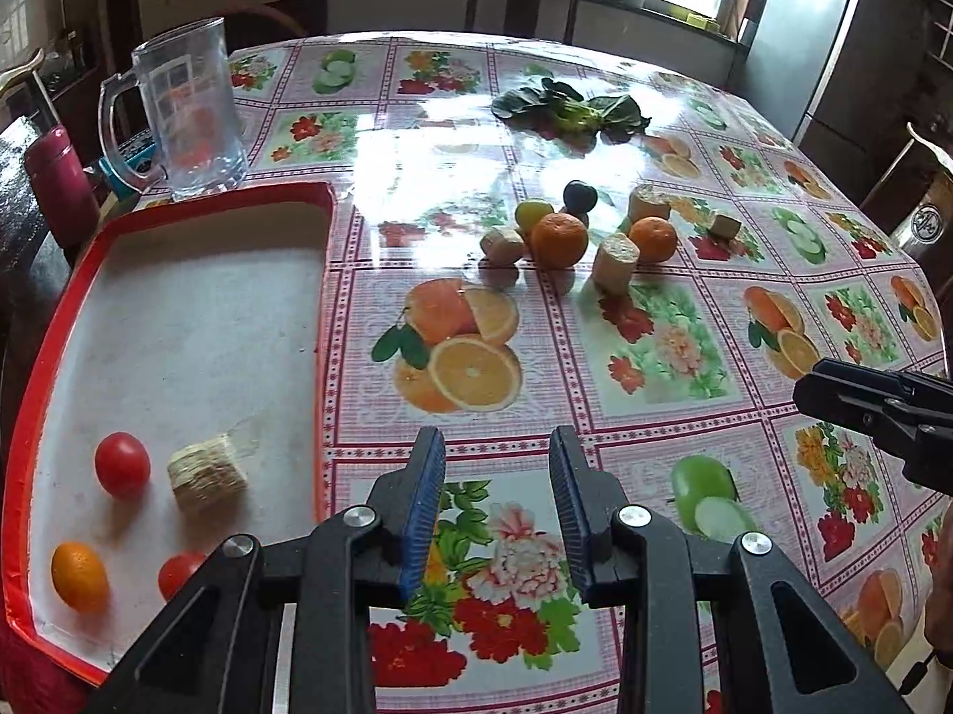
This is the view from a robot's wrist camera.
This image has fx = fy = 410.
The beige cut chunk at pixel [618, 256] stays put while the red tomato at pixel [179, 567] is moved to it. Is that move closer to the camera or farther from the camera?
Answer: farther
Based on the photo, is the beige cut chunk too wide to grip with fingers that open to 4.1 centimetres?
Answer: no
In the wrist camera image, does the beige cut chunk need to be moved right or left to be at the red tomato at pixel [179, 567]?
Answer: left
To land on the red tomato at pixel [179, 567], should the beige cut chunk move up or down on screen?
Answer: down
